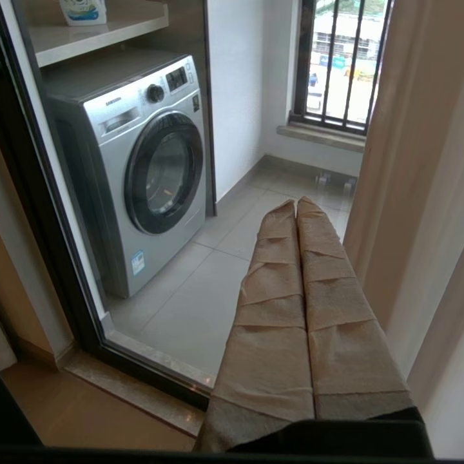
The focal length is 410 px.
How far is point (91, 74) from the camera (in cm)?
134.3
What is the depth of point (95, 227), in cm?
147.5
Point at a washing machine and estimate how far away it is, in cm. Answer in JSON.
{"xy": [125, 98], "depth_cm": 132.2}
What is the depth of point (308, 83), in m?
2.25
